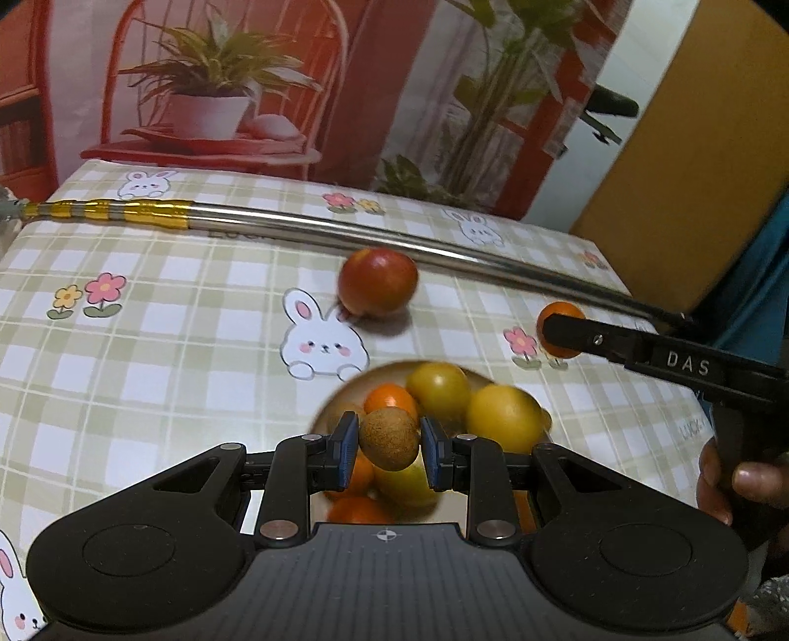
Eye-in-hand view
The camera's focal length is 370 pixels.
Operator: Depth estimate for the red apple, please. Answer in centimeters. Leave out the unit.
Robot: 29.4
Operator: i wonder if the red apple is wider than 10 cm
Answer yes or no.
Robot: No
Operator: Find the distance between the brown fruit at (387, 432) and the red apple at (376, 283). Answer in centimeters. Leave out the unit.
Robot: 17.4
